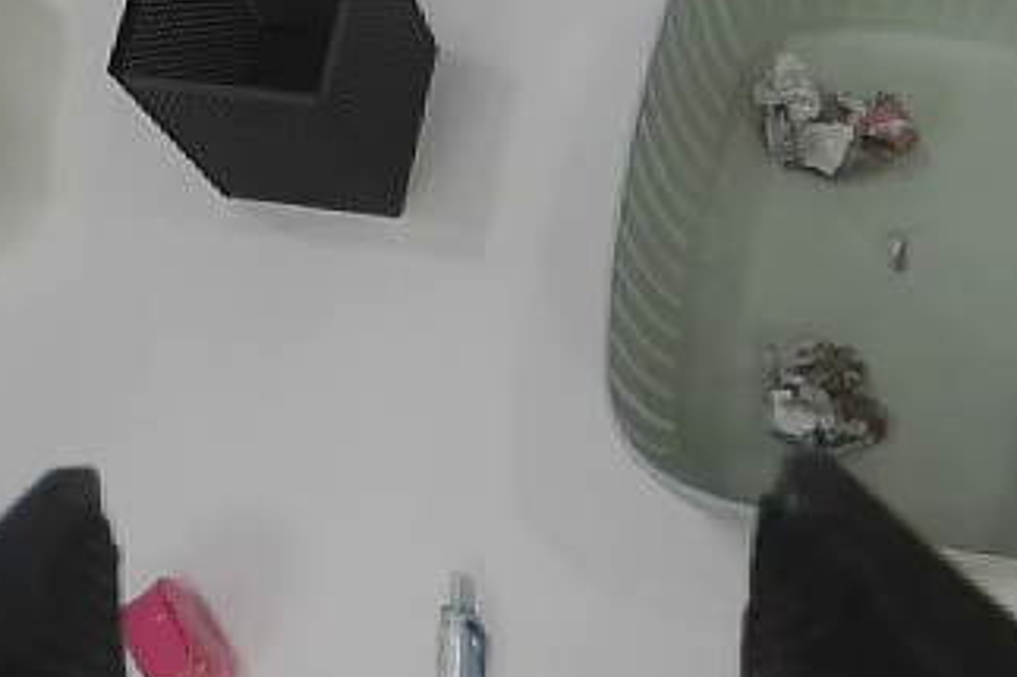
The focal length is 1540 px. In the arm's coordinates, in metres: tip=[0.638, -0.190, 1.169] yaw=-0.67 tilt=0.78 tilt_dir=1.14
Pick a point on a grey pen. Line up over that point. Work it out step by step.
Grey pen: pixel (458, 665)
Going straight down, the gripper lands at: (684, 648)
Gap right in the picture ≈ -0.072 m
Gap up in the picture ≈ -0.005 m
Picture right, in the arm's axes = (cos(yaw), sin(yaw)) = (cos(-0.67), sin(-0.67)) = (0.784, -0.621)
Picture up, in the arm's axes = (-sin(yaw), cos(yaw)) = (0.621, 0.784)
Move = gap right × picture right + gap up × picture up = -0.072 × (0.784, -0.621) + (-0.005) × (0.621, 0.784) = (-0.060, 0.041) m
Target = tip + move = (0.638, -0.190) + (-0.060, 0.041) = (0.578, -0.149) m
Length of the move = √((-0.060)² + 0.041²) = 0.073 m
Lined up before the move (within 0.02 m)? 0.073 ≥ 0.02, so no
